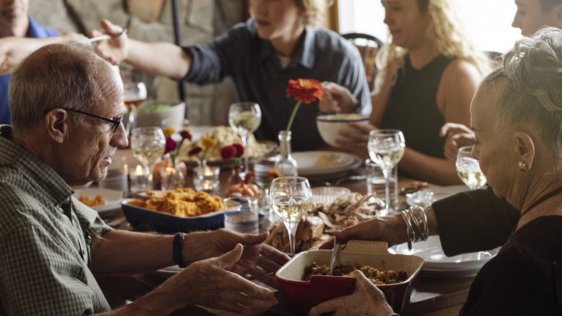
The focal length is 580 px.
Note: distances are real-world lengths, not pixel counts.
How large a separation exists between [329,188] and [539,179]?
0.98 meters

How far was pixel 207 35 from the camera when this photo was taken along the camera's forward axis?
5777mm

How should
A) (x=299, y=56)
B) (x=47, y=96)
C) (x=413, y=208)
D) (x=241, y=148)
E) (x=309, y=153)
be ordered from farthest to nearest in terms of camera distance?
(x=299, y=56) > (x=309, y=153) > (x=241, y=148) > (x=413, y=208) > (x=47, y=96)

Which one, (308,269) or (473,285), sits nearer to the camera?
(473,285)

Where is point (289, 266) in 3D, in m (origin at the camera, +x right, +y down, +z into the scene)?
(0.02, 0.23, 1.21)

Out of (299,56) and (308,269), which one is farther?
(299,56)

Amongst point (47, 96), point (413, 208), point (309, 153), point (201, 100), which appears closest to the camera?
point (47, 96)

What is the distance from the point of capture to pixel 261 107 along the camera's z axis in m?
3.53

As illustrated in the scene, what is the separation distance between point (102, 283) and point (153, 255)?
0.22 m

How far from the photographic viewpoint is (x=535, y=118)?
1007 millimetres

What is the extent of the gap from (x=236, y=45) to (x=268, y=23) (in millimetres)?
447

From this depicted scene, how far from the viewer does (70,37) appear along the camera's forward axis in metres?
1.99

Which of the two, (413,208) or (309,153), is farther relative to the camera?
(309,153)

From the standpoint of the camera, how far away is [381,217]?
1.48 metres

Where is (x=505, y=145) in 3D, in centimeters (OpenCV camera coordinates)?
(42, -2, 106)

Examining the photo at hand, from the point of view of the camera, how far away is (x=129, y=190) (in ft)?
7.57

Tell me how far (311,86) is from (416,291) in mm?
888

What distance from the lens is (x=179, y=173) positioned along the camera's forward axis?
2.13 m

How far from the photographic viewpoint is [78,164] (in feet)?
4.22

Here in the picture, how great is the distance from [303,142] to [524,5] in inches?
62.4

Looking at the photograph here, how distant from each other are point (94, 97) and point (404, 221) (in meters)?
0.80

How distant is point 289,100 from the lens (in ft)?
11.3

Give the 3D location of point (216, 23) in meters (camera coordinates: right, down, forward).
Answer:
(-0.65, -1.36, 5.82)
